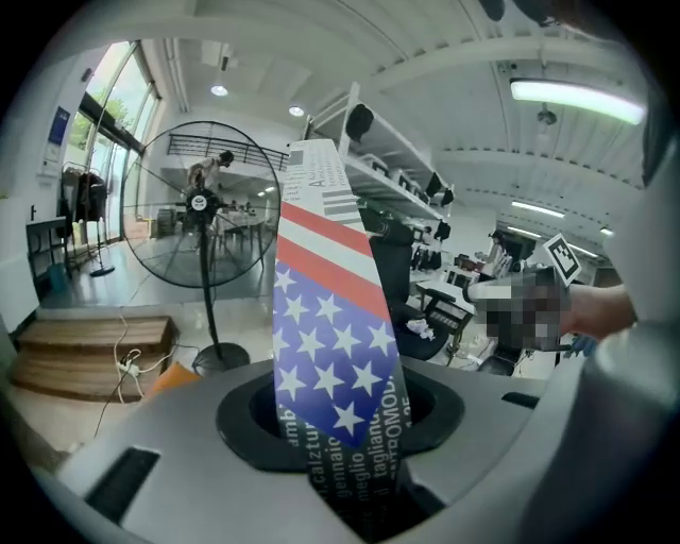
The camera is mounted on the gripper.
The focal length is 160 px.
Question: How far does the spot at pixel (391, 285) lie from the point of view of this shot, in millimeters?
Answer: roughly 1181 millimeters

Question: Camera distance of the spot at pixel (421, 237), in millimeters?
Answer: roughly 1739 millimeters

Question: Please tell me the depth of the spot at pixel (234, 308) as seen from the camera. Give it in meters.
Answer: roughly 1.300 meters

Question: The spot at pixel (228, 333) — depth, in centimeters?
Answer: roughly 126.8 centimeters

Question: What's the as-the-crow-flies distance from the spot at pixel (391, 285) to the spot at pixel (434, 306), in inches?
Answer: roughly 16.3 inches

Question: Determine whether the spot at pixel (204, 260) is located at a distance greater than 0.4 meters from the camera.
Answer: yes

